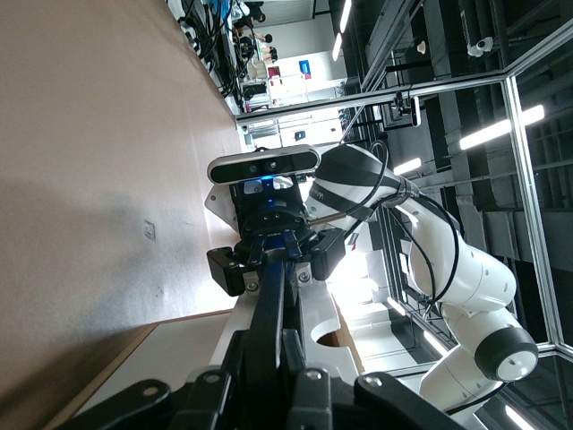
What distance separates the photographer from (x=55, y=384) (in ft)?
0.768

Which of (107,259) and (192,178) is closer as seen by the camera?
(107,259)

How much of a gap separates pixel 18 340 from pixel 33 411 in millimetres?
45

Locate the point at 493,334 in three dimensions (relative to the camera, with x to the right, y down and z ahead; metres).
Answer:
(0.314, 0.178, 0.529)

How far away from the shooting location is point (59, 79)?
29.9cm

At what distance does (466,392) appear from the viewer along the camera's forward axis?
1.904 ft

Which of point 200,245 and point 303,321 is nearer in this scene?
point 303,321

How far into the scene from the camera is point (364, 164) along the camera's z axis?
47.2 centimetres

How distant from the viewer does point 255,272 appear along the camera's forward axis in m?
0.238

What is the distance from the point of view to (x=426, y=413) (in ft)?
0.314

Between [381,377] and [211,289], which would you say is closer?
[381,377]

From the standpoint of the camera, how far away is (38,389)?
0.718ft

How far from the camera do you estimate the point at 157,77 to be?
560mm

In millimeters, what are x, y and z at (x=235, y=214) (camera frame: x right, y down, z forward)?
(-47, -4, 309)

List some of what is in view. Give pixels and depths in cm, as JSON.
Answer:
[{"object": "bar handle", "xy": [269, 313], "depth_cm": 14.7}]

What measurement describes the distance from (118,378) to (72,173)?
0.574 ft

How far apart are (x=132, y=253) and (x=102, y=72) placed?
0.202m

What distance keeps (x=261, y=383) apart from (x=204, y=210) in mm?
622
